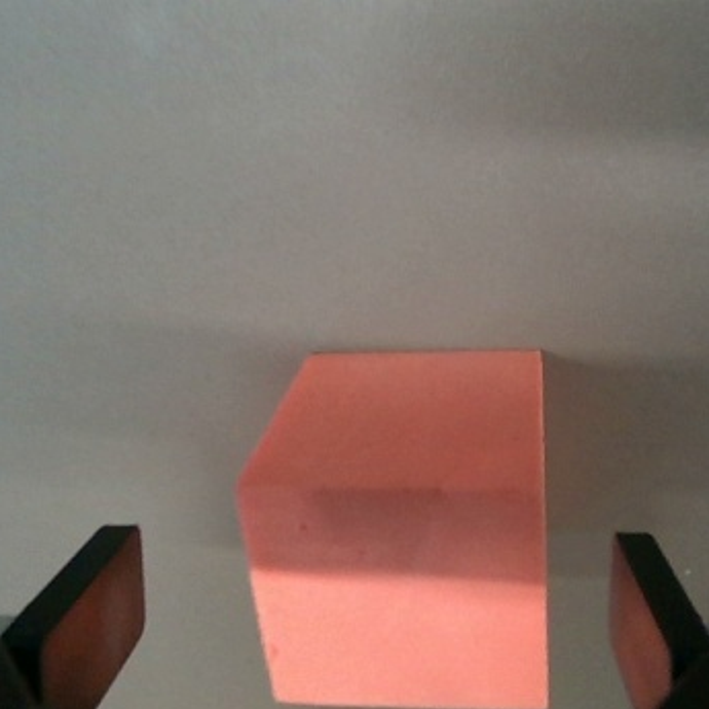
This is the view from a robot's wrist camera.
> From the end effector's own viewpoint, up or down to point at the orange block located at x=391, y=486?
Up
